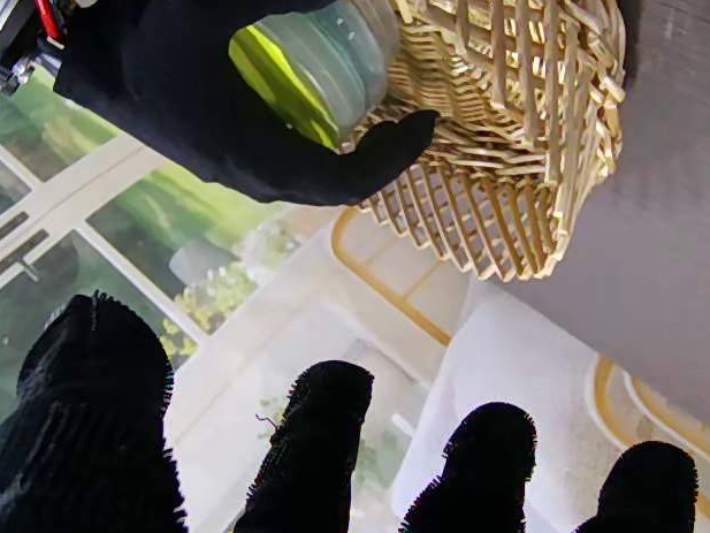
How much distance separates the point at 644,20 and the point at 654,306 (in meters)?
0.211

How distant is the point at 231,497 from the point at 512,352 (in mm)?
269

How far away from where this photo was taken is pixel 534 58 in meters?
0.180

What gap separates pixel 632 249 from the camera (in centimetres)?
34.0

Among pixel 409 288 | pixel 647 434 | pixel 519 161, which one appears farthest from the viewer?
pixel 409 288

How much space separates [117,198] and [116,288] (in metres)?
0.113

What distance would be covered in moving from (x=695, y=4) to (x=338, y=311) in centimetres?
44.2

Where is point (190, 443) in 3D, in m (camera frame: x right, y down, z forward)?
(-0.146, 0.159, 0.573)

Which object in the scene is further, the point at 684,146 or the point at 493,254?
the point at 493,254

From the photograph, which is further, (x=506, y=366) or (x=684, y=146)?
(x=506, y=366)

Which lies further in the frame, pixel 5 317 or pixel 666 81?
pixel 5 317

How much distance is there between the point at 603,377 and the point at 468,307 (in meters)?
0.128

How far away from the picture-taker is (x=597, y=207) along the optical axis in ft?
1.093

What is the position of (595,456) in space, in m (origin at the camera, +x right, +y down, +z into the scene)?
(0.185, 0.145, 0.473)

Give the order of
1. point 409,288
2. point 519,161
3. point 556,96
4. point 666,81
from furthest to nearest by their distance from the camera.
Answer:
1. point 409,288
2. point 519,161
3. point 666,81
4. point 556,96

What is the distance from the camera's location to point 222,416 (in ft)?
1.891

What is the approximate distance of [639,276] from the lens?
357 mm

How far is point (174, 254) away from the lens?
0.665 metres

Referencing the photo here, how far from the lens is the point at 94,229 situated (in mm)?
702

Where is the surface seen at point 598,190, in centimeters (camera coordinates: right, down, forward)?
(12.6, -3.9, 31.9)

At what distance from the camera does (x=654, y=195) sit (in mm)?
283

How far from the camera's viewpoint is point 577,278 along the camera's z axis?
1.381ft

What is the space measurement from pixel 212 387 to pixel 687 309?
0.412 meters
